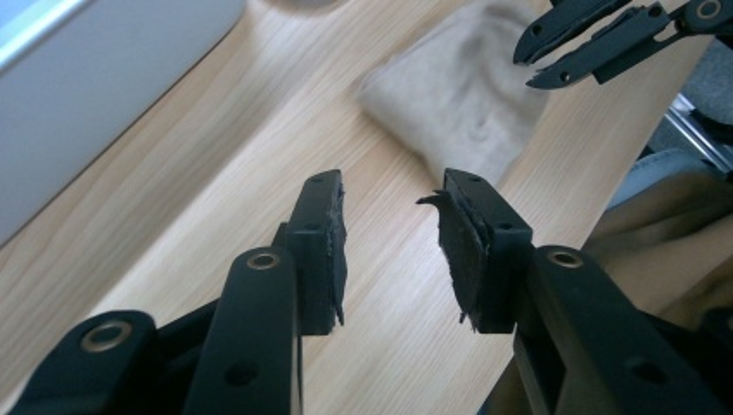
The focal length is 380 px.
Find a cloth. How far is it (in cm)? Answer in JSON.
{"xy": [446, 95], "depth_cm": 20.3}
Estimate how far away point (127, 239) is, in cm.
16.8
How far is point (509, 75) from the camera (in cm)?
21.6
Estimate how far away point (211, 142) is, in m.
0.18
